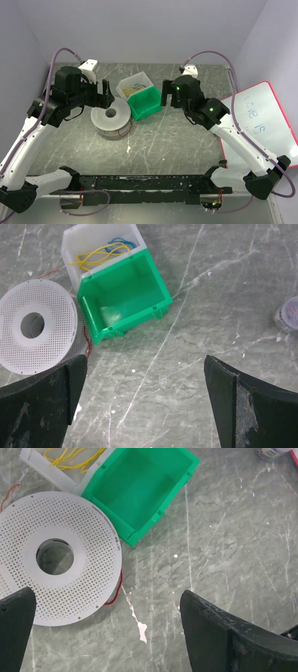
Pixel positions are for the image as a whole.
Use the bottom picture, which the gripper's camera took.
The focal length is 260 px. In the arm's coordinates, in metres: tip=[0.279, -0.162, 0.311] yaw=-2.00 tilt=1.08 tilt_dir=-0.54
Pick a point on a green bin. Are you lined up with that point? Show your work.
Green bin: at (140, 478)
Spot straight below the gripper: (80, 600)
Offset right in the picture ~ 0.107 m
Offset up in the picture ~ 0.234 m
Picture right, in the arm's axes = (cos(yaw), sin(yaw)) = (cos(-2.00), sin(-2.00)) = (-0.416, -0.909)
Picture up, in the arm's axes = (-sin(yaw), cos(yaw)) = (0.909, -0.416)
Move = offset right * picture right + offset up * picture up = 0.107 * (-0.416, -0.909) + 0.234 * (0.909, -0.416) = (0.168, -0.195) m
Goal = tip + move = (0.279, -0.162) + (0.168, -0.195) = (0.447, -0.357) m
Length of the move = sqrt(0.168**2 + (-0.195)**2) = 0.257 m
Lined up (within 0.02 m)? 0.257 >= 0.02, so no
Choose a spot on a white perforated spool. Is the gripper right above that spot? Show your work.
White perforated spool: at (52, 556)
Spot straight below the gripper: (80, 600)
Offset right in the picture ~ -0.048 m
Offset up in the picture ~ 0.075 m
Picture right, in the arm's axes = (cos(yaw), sin(yaw)) = (cos(-2.00), sin(-2.00)) = (-0.416, -0.909)
Picture up, in the arm's axes = (-sin(yaw), cos(yaw)) = (0.909, -0.416)
Move = offset right * picture right + offset up * picture up = -0.048 * (-0.416, -0.909) + 0.075 * (0.909, -0.416) = (0.088, 0.012) m
Goal = tip + move = (0.279, -0.162) + (0.088, 0.012) = (0.367, -0.150) m
Length of the move = sqrt(0.088**2 + 0.012**2) = 0.089 m
Lined up (within 0.02 m)? 0.089 >= 0.02, so no
